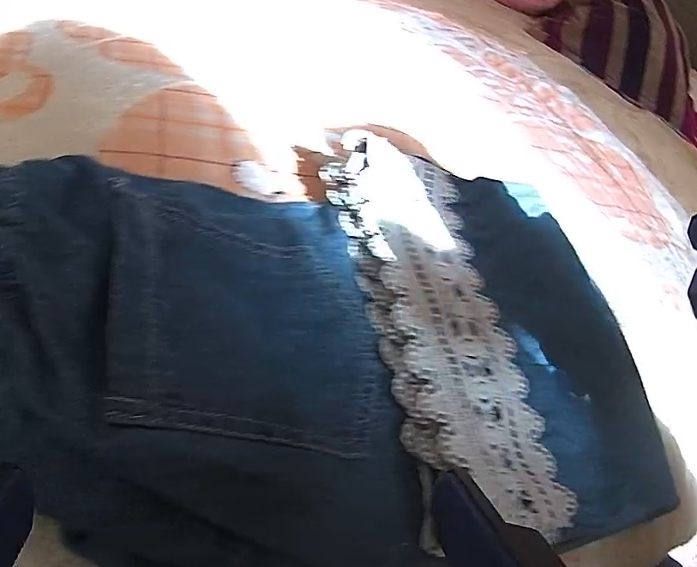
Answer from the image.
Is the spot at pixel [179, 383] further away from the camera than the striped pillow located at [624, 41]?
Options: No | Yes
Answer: No
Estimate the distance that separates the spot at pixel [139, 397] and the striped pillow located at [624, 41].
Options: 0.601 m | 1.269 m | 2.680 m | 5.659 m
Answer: 1.269 m
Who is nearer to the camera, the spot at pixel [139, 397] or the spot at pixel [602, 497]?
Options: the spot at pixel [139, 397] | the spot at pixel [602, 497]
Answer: the spot at pixel [139, 397]
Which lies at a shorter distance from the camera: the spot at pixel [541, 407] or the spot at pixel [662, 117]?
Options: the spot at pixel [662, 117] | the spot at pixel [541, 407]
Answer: the spot at pixel [541, 407]
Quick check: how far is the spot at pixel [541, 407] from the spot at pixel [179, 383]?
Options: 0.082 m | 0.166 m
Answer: 0.166 m
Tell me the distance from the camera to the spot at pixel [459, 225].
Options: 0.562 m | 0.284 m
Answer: 0.284 m
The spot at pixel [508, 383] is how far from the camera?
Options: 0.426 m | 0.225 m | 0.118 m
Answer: 0.225 m
